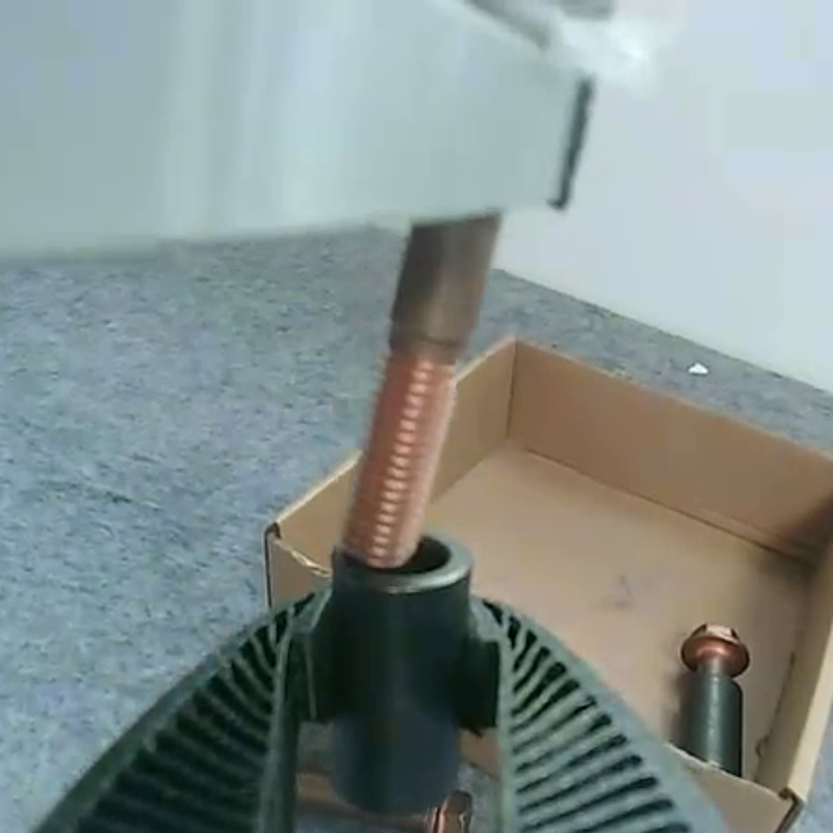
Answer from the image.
**If the photo is trimmed a little at a time from the bottom, which of the bolt at 439,830 or the dark cylindrical metal sleeve at 398,621 gets cut off first?**
the bolt

**Scanning the photo from top to bottom, which of the dark cylindrical metal sleeve at 398,621 or the bolt at 439,830 would you reach first?**
the dark cylindrical metal sleeve

**Rotating the image by a full turn, which half holds the box at 626,514, right or left?**
right

